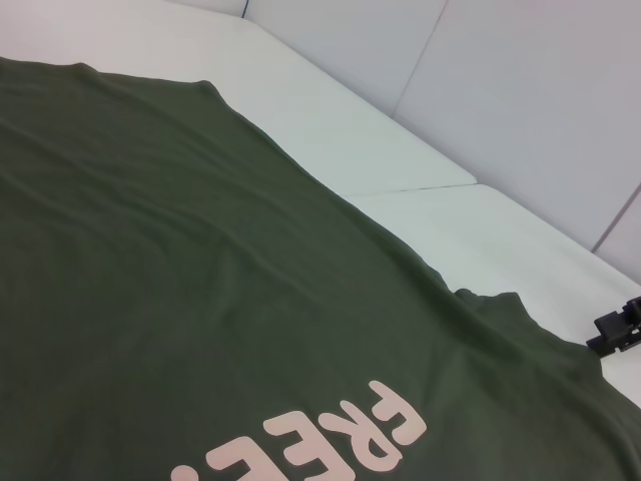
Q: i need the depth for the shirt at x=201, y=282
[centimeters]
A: 42.1
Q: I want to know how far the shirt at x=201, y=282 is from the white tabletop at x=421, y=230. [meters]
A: 0.311
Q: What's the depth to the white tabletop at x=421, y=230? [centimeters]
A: 66.1
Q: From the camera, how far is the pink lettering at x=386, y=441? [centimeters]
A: 36.7
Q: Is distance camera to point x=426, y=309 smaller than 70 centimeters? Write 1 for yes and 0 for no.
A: 1
